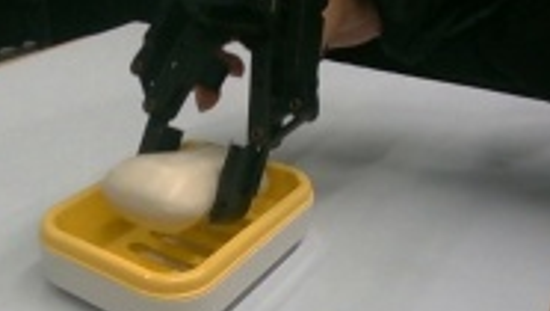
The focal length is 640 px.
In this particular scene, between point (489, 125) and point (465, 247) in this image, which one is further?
point (489, 125)

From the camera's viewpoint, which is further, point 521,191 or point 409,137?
point 409,137

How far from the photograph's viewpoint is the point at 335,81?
0.616 m

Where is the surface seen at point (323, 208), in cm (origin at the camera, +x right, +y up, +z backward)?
(2.8, -3.3, -39.6)

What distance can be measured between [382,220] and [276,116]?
4.72 inches

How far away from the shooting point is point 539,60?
1.212 feet

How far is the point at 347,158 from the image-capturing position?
463mm

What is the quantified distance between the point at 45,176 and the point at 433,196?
250 millimetres

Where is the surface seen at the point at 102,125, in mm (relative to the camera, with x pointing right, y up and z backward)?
(-134, 23, -487)

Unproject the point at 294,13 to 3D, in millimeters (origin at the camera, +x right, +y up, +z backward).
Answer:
(8, 64, -299)

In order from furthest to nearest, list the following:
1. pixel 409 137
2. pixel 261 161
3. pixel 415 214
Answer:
pixel 409 137, pixel 415 214, pixel 261 161

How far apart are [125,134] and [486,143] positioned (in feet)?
0.893

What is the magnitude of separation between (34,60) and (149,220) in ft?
1.328

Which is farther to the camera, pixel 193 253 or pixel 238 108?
pixel 238 108

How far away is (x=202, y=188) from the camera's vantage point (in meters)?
0.291

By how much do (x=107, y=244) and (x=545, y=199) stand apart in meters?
0.278

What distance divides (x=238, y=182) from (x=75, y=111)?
26.4 centimetres

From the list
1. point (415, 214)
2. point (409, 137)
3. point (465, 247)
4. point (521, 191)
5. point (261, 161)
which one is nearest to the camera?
point (261, 161)

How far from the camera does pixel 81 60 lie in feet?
2.070

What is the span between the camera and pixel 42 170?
41.5 centimetres

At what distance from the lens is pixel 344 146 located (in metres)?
0.480

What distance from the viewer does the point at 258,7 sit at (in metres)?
0.297

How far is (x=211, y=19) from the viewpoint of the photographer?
312 millimetres
